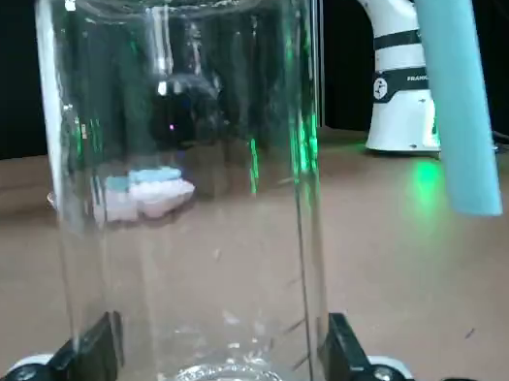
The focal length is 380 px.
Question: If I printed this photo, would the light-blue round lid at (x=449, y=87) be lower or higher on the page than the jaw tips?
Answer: higher

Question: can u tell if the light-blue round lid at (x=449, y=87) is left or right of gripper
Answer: right

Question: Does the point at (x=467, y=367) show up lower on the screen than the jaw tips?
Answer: yes

